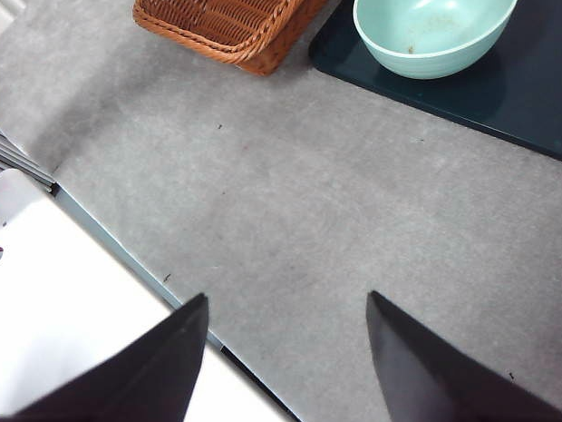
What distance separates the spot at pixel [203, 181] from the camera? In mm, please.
396 mm
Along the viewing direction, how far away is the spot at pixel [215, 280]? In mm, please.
349 mm
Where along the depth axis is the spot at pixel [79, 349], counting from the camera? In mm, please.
369 mm
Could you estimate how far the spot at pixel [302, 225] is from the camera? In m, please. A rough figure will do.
0.34 m
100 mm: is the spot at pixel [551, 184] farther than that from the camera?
yes
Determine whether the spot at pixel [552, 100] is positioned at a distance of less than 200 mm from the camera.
no
